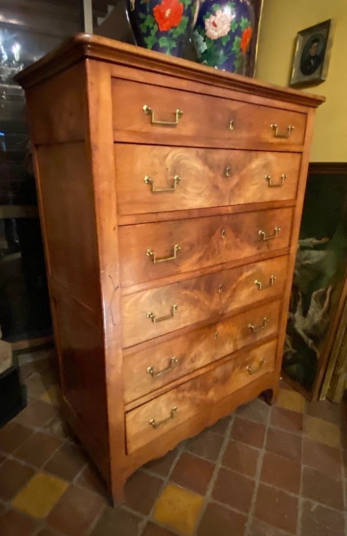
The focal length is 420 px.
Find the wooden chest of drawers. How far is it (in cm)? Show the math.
Location: (162, 241)
Endpoints: (120, 498), (159, 54)
Apparent size = √((159 − 120)² + (498 − 54)²) = 446 px
Real size ≈ 139.9 cm
Depth = focal length × real size / apparent size = 420 × 139.9 / 446 = 131.7 cm
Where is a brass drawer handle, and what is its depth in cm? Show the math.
Location: (163, 123)
Endpoints: (144, 112), (180, 118)
Apparent size = √((180 − 144)² + (118 − 112)²) = 36 px
Real size ≈ 9.6 cm
Depth = focal length × real size / apparent size = 420 × 9.6 / 36 = 112.0 cm
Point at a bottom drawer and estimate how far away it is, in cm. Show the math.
Location: (196, 395)
Endpoints: (126, 436), (275, 350)
Apparent size = √((275 − 126)² + (436 − 350)²) = 172 px
Real size ≈ 63.3 cm
Depth = focal length × real size / apparent size = 420 × 63.3 / 172 = 154.6 cm
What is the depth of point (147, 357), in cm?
133.3
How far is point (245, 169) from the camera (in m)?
1.37
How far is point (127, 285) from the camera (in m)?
1.20
